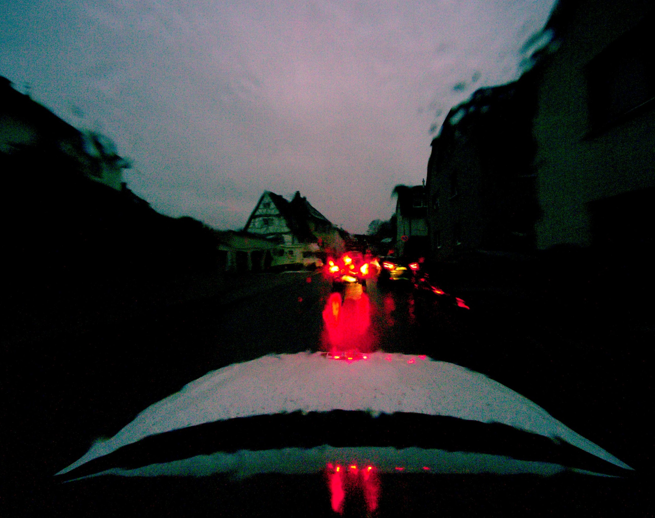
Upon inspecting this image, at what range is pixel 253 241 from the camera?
90.9ft

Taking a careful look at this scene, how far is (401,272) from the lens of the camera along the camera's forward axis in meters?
13.0

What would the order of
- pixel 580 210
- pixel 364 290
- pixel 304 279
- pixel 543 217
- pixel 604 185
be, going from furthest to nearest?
1. pixel 304 279
2. pixel 364 290
3. pixel 543 217
4. pixel 580 210
5. pixel 604 185

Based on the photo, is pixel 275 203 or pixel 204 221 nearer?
pixel 204 221

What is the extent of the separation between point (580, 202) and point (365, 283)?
7843mm

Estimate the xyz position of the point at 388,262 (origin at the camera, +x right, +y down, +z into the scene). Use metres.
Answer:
(3.15, 0.21, 13.21)

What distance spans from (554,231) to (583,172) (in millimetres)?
1386

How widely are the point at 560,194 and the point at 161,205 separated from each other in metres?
10.8

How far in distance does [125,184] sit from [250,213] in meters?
32.3

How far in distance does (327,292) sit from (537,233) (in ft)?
25.4

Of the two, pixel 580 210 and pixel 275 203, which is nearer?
pixel 580 210

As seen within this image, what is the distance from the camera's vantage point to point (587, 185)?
5.00 metres

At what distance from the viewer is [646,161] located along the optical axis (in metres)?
3.97

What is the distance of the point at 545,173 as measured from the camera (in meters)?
6.08

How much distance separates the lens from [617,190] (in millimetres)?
4454

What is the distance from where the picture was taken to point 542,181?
6.18 m

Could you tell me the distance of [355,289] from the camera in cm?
1177

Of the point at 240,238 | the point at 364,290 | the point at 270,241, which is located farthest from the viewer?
the point at 270,241

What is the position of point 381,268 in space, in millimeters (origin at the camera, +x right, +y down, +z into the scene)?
(2791, 485, 13203)

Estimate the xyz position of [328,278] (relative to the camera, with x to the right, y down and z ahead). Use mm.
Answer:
(42, 927, 11936)

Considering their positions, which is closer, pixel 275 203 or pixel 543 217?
pixel 543 217

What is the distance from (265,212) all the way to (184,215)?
2896 centimetres

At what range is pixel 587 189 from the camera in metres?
5.04
